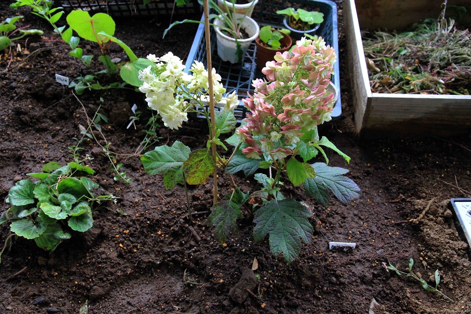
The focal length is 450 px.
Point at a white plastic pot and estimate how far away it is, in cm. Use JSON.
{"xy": [230, 42], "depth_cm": 115.4}
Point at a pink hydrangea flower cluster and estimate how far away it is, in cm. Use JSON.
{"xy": [289, 100], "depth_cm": 64.2}
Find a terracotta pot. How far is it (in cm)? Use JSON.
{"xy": [269, 52], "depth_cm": 113.1}
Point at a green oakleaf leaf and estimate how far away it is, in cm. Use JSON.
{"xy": [283, 227], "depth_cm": 75.2}
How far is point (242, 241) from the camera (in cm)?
88.4
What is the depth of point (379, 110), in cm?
103.8
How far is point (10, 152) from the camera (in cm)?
100.1
